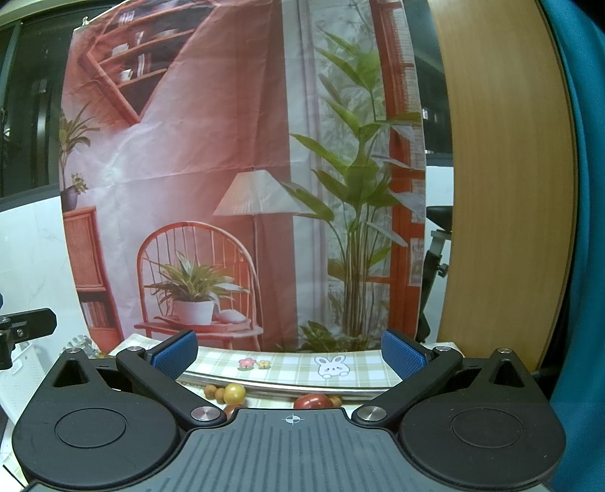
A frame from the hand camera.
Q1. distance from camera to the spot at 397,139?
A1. 710 mm

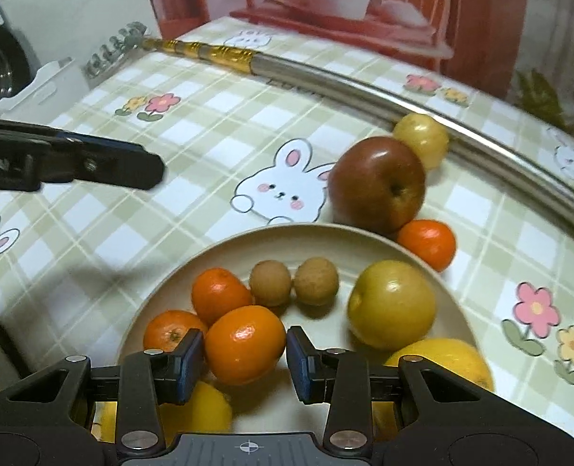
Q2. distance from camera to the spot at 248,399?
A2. 181 mm

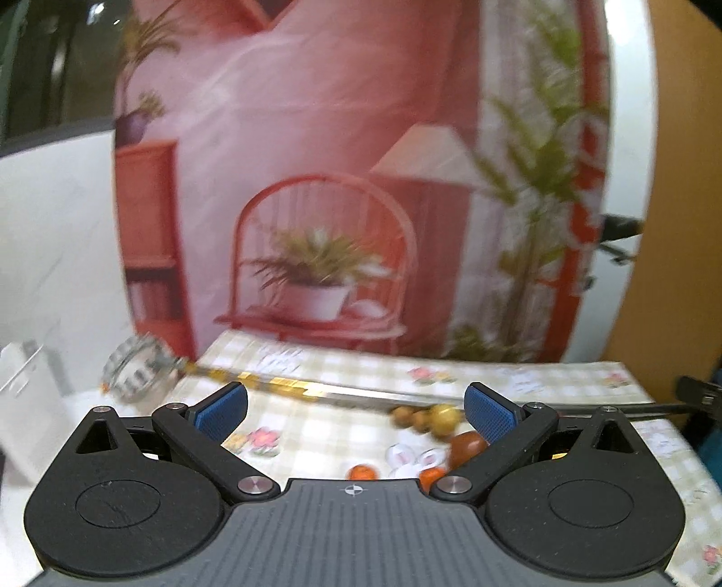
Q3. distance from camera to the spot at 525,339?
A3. 829 mm

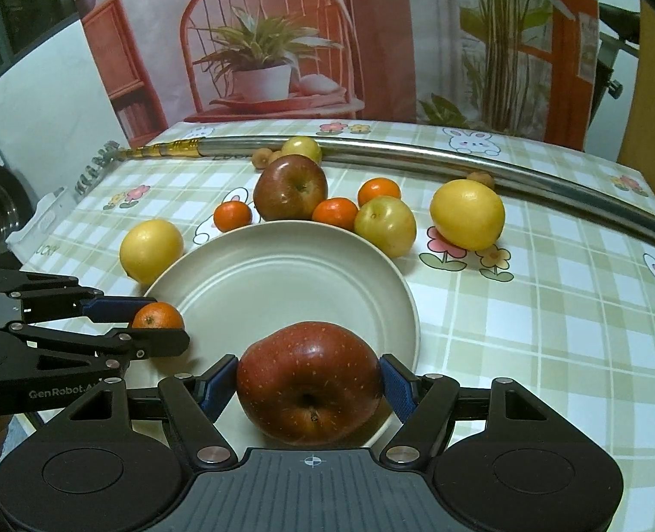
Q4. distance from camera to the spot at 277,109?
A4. 692 mm

